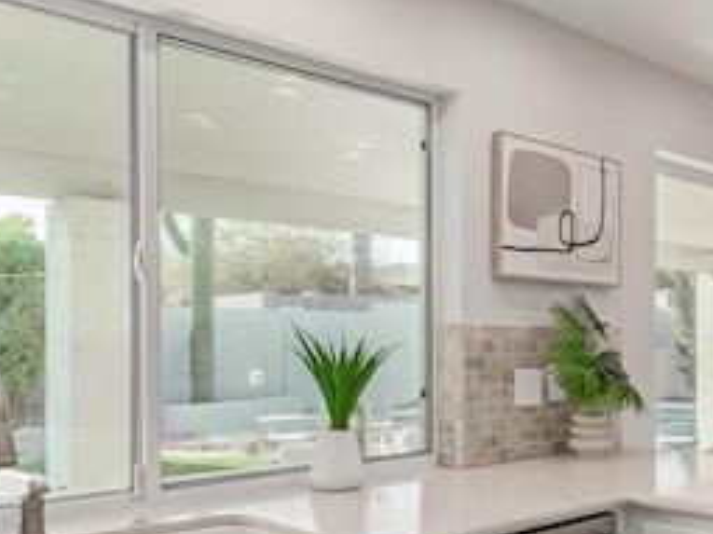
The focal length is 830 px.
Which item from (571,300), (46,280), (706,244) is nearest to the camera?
(46,280)

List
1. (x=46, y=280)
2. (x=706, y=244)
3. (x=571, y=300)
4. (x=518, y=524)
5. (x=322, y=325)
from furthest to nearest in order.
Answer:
(x=706, y=244) → (x=571, y=300) → (x=322, y=325) → (x=46, y=280) → (x=518, y=524)

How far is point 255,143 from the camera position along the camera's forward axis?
241 centimetres

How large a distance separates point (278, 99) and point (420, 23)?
509 mm

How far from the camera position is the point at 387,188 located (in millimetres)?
2660

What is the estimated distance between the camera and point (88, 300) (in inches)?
83.8

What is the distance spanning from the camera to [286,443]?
238cm

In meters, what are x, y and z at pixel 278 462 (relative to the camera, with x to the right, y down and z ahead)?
(-0.20, 0.54, 2.35)

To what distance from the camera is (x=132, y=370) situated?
215cm

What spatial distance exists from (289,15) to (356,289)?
30.9 inches

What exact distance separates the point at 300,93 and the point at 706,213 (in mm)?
2252

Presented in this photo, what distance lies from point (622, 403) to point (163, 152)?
5.17 ft

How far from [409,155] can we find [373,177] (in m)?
0.17

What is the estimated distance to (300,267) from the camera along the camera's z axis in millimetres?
2453

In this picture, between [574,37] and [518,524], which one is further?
[574,37]

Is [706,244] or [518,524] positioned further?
[706,244]

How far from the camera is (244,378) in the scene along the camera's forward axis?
233 centimetres

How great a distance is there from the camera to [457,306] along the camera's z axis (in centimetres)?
261

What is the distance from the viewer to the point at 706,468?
7.58ft

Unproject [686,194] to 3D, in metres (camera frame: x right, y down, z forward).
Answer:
(1.56, -0.35, 3.71)

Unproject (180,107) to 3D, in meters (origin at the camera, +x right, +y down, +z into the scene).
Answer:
(-0.42, -0.40, 2.29)

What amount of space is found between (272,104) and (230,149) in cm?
19

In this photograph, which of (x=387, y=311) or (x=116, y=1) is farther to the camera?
(x=387, y=311)
